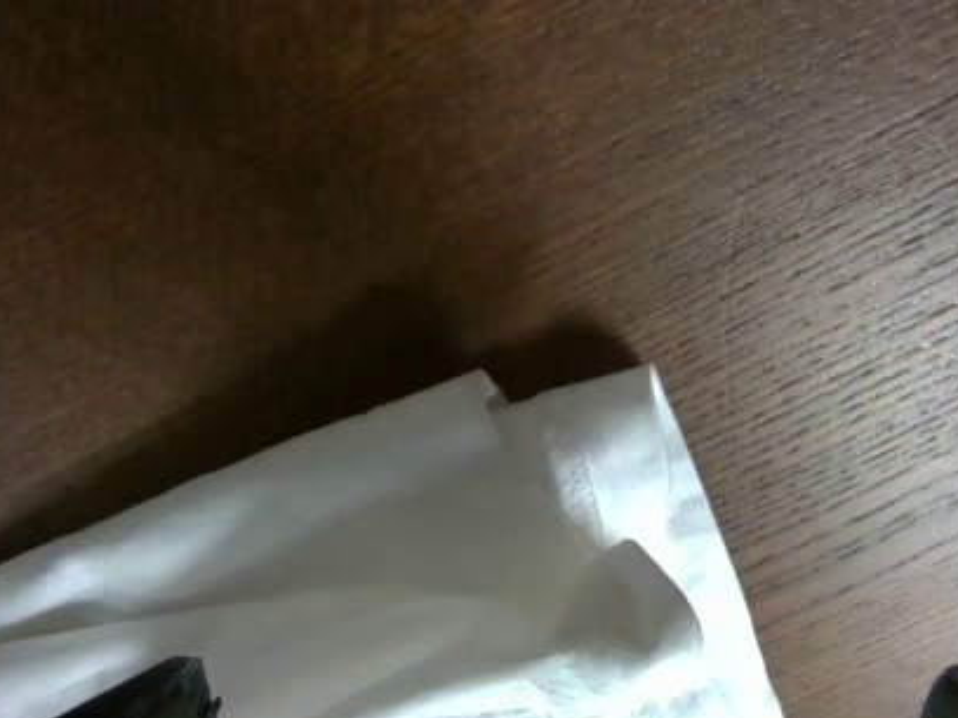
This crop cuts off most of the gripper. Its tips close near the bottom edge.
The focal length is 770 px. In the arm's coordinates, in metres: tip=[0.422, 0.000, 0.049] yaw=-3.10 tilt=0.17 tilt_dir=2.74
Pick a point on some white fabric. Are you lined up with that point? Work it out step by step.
White fabric: pixel (441, 580)
Spot straight below the gripper: (528, 487)
Error right in the image ≈ -0.017 m
Error up in the image ≈ -0.019 m
Image right, in the arm's axes = (cos(yaw), sin(yaw)) = (cos(-3.10), sin(-3.10)) = (-0.999, -0.042)
Image up, in the arm's axes = (-sin(yaw), cos(yaw)) = (0.042, -0.999)
Move = error right * image right + error up * image up = -0.017 * (-0.999, -0.042) + (-0.019) * (0.042, -0.999) = (0.016, 0.020) m
Goal = tip + move = (0.422, 0.000) + (0.016, 0.020) = (0.438, 0.020) m
Length of the move = sqrt(0.016^2 + 0.020^2) = 0.026 m
Lined up (within 0.02 m)? 0.026 >= 0.02, so no
